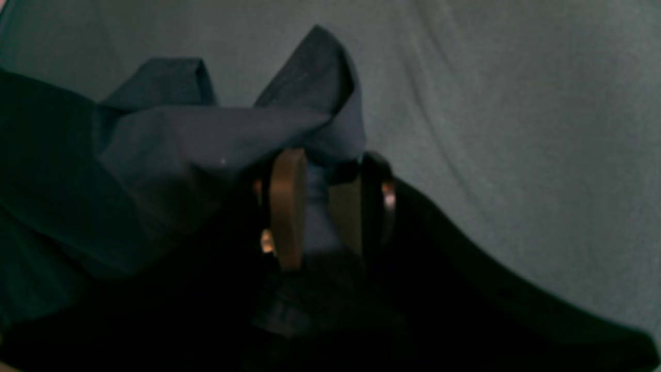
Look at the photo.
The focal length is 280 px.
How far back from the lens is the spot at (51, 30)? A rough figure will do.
8 inches

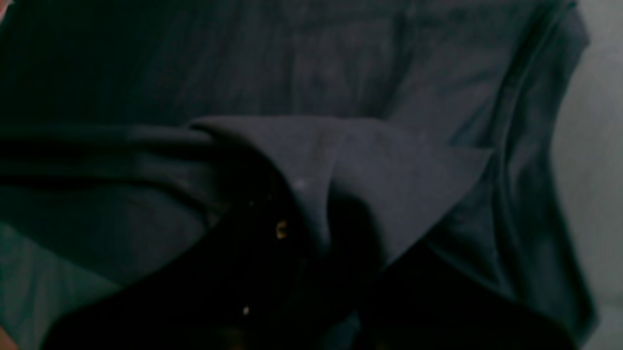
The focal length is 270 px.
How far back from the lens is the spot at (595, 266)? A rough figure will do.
4 inches

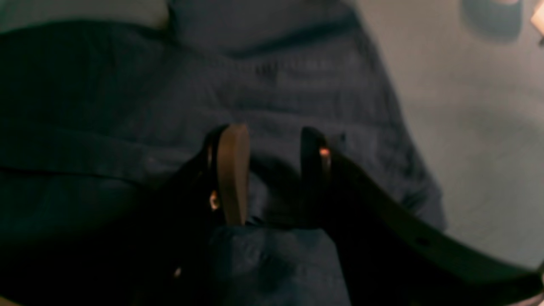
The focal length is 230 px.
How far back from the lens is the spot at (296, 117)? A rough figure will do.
8 inches

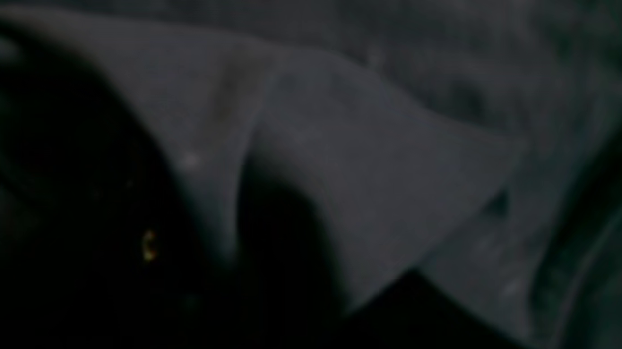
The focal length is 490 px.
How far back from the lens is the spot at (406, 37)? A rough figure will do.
5 inches

